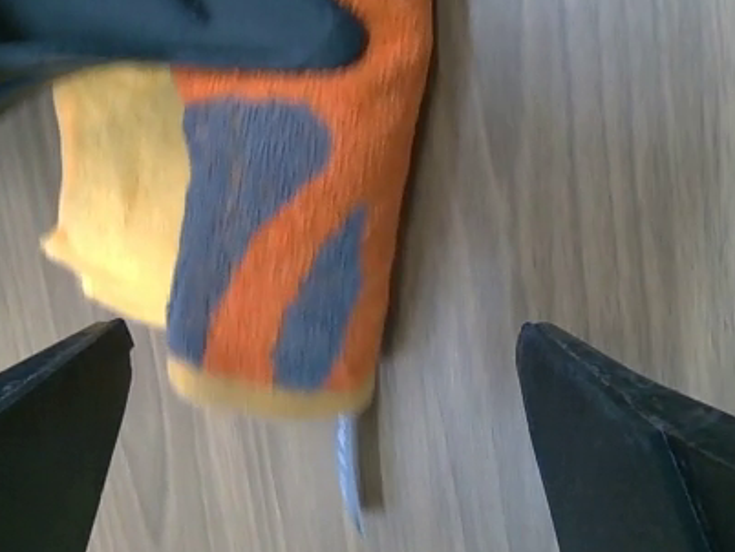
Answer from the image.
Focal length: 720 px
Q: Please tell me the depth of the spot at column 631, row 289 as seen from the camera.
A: approximately 17.3 cm
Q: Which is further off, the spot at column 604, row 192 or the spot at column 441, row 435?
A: the spot at column 441, row 435
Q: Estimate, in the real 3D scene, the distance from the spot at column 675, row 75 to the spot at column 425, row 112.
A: approximately 6.0 cm
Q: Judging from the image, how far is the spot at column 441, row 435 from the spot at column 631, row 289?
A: approximately 6.6 cm
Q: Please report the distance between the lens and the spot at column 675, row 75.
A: approximately 16.0 cm
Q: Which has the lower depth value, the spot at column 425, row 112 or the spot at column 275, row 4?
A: the spot at column 275, row 4
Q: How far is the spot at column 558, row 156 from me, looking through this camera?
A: approximately 17.4 cm
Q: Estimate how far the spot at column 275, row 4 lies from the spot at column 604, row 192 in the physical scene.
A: approximately 8.8 cm
